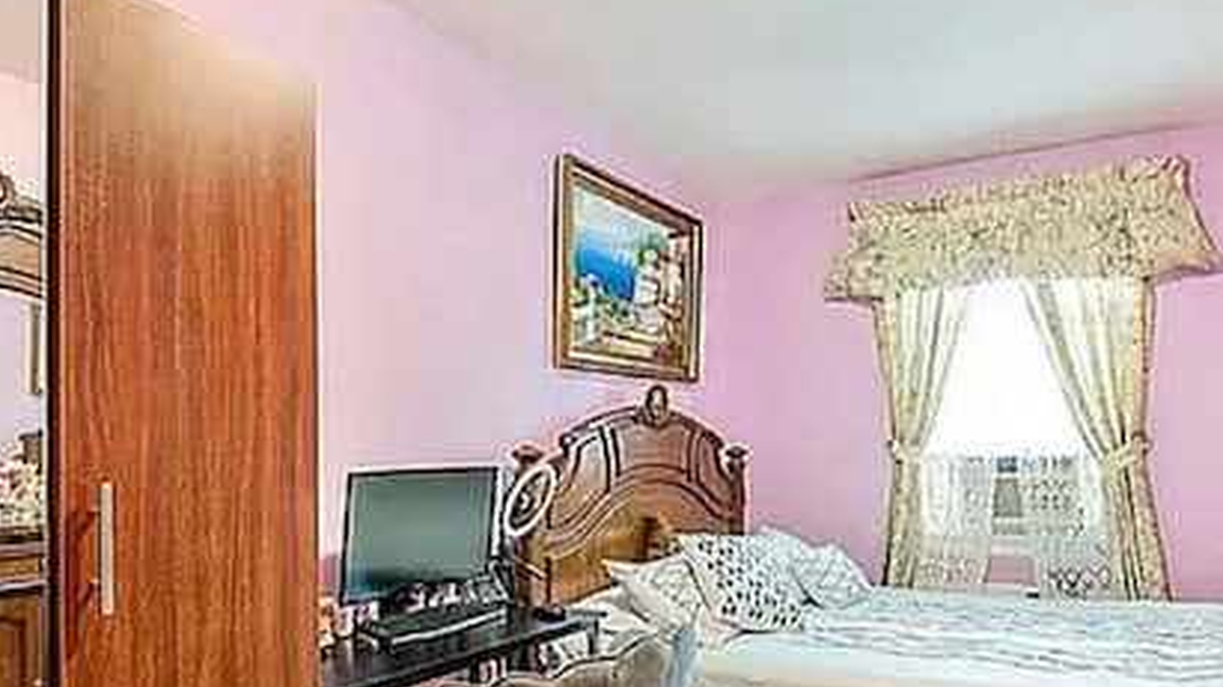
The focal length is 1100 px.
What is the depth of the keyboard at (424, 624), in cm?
294.4
